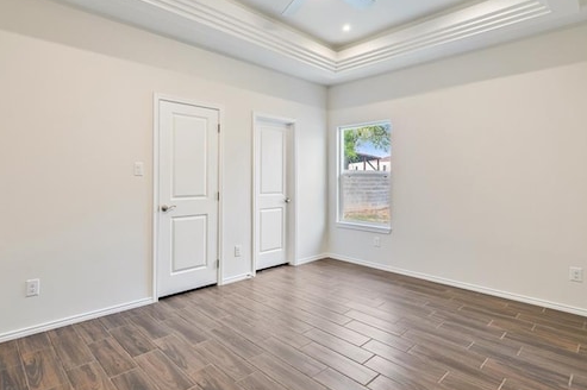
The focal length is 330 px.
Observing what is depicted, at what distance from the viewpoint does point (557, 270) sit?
3358 millimetres

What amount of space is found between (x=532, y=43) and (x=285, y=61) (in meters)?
2.54

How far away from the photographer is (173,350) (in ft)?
7.95

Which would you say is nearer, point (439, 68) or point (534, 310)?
point (534, 310)

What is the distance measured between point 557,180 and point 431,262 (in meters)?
1.53

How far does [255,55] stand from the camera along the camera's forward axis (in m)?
3.81

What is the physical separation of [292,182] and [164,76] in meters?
2.21

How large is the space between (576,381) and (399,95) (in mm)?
3274

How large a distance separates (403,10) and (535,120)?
1.71m

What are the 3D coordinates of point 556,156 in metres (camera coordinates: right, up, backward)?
(2.47, 0.38, -3.31)

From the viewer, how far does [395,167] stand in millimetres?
4451

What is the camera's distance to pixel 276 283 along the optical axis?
398 centimetres

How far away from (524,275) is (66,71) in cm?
469

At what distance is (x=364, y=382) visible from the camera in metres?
2.11

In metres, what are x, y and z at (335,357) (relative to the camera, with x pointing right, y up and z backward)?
(0.28, -1.12, -2.39)

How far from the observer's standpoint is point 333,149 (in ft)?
16.9

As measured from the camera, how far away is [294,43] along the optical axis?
374 cm

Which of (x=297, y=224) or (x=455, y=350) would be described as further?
(x=297, y=224)

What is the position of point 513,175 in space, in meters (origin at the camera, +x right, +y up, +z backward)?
(2.23, 0.21, -3.55)

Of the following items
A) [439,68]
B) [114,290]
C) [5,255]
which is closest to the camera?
[5,255]

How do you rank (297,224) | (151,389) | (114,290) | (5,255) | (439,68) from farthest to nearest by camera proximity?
1. (297,224)
2. (439,68)
3. (114,290)
4. (5,255)
5. (151,389)

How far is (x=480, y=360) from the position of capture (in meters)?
2.40

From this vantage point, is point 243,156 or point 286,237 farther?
point 286,237
